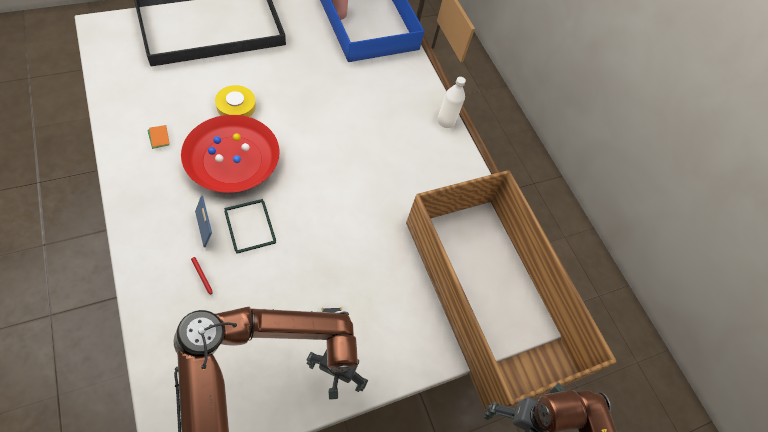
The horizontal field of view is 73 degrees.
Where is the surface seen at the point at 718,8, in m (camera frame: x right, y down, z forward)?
(1.246, -0.773, 1.937)

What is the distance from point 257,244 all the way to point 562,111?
1.96 meters

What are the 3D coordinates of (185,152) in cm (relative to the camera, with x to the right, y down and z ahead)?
(-70.2, -22.5, 184.0)

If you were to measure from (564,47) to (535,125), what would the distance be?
540 mm

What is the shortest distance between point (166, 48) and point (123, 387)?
1.43 m

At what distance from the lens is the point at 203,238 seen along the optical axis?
5.593ft

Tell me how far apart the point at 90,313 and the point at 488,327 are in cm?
176.6

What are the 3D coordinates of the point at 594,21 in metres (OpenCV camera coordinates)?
(1.023, -0.945, 2.526)

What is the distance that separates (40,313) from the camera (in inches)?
90.39

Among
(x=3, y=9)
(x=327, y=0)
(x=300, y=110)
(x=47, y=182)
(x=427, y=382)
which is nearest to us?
(x=427, y=382)

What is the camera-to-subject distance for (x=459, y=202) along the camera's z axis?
6.106ft

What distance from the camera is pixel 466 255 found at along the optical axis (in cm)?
183.9

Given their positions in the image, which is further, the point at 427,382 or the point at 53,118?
the point at 53,118

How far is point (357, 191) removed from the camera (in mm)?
1908

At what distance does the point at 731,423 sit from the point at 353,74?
2302 mm

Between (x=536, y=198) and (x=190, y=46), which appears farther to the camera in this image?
(x=536, y=198)

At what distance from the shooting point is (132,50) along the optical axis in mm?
2091

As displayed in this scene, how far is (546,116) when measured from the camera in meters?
3.06

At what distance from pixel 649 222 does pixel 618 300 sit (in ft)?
1.49

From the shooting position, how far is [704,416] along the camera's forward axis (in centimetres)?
246.8

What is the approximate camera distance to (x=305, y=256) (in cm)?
175.5

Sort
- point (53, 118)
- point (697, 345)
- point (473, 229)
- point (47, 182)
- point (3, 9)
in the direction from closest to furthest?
point (473, 229), point (697, 345), point (47, 182), point (53, 118), point (3, 9)

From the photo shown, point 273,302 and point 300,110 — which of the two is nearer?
point 273,302
